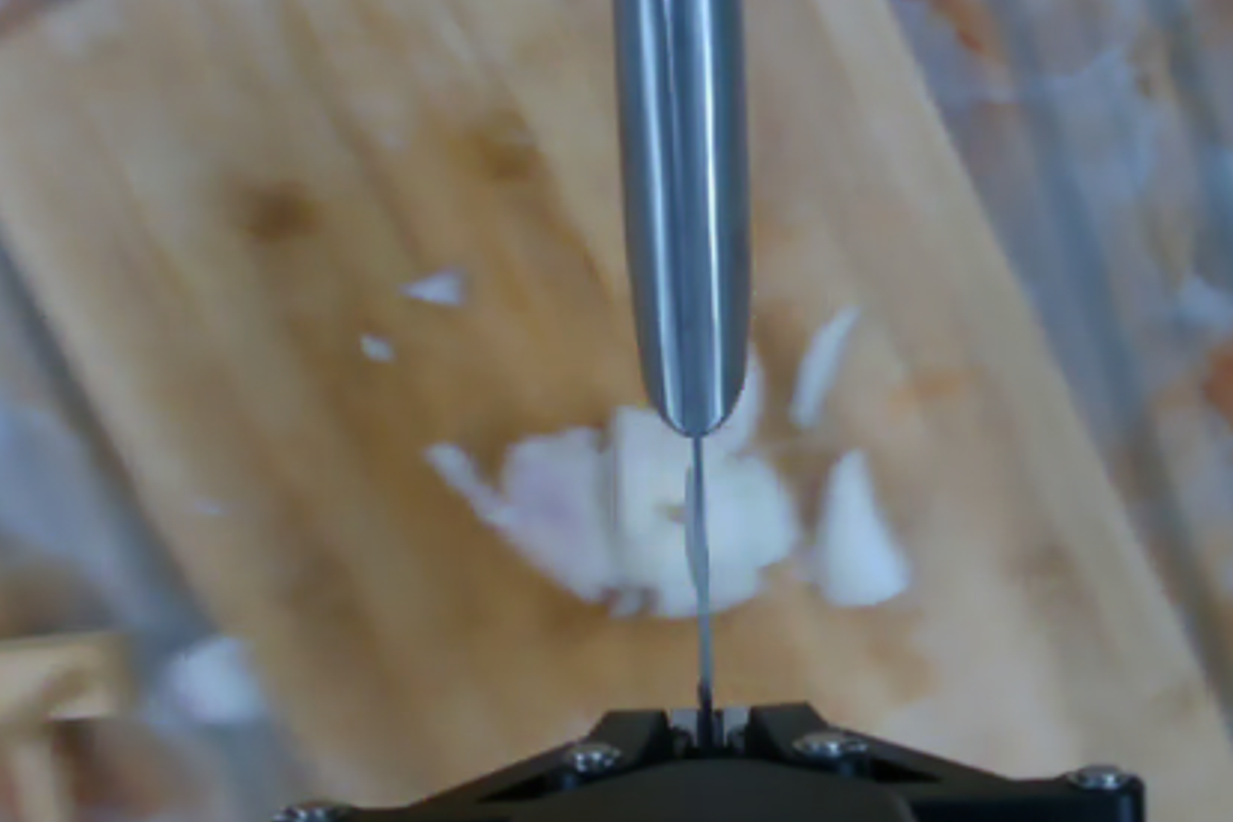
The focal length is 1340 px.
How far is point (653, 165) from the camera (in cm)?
16.1
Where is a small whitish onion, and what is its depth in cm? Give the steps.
Pixel: (859, 561)
Edges: (828, 490), (874, 604)
Span in pixels = sqrt((874 - 828)**2 + (604 - 490)**2) = 123 px
True span ~ 3.4 cm
Depth = focal length * true span / span in pixels = 1340 * 3.4 / 123 = 37.0 cm
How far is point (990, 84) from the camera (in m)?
0.36
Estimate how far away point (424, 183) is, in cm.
35.3
